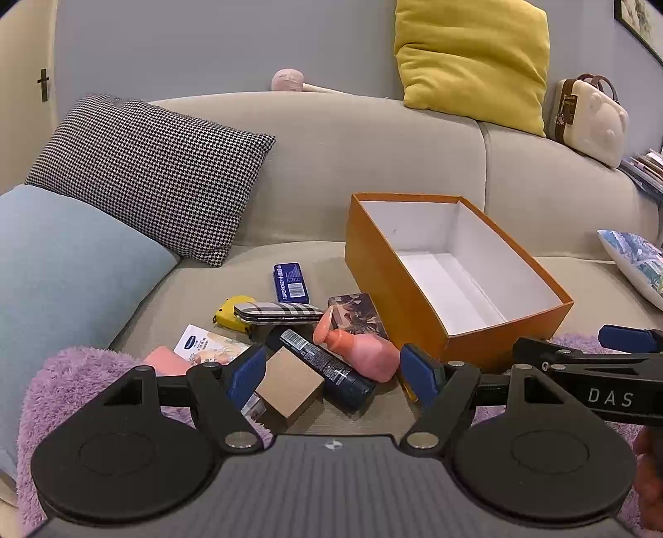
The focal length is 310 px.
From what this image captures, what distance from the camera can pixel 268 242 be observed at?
1.842ft

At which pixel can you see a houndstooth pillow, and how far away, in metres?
(145, 174), 0.405 metres

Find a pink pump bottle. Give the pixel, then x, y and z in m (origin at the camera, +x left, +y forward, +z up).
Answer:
(365, 352), at (-0.029, 0.300, -0.076)

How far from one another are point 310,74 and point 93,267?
0.597m

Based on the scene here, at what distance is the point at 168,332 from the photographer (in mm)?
345

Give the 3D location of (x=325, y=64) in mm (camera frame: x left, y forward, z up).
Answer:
(25, 585, 486)

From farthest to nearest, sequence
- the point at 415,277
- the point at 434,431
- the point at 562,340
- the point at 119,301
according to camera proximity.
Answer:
1. the point at 415,277
2. the point at 119,301
3. the point at 562,340
4. the point at 434,431

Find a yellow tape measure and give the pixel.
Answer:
(230, 311)

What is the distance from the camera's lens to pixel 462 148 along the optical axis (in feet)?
1.820

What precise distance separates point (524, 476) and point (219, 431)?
2.62 inches

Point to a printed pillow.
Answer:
[634,261]

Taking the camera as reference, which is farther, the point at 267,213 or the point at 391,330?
the point at 267,213

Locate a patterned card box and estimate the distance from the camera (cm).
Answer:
(356, 313), 37.6 cm

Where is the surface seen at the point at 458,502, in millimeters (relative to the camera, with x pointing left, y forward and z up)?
(-22, 40, -40)

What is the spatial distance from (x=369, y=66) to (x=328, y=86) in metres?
0.108

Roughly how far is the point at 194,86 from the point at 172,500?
0.803m

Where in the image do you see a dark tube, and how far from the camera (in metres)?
(327, 366), 0.307 metres

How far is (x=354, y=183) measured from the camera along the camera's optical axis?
0.549 metres

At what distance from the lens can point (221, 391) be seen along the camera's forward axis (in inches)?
3.09

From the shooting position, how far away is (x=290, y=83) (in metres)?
0.576

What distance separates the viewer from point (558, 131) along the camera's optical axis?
2.044ft

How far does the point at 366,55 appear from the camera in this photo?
57.6 cm

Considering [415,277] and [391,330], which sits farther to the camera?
[415,277]
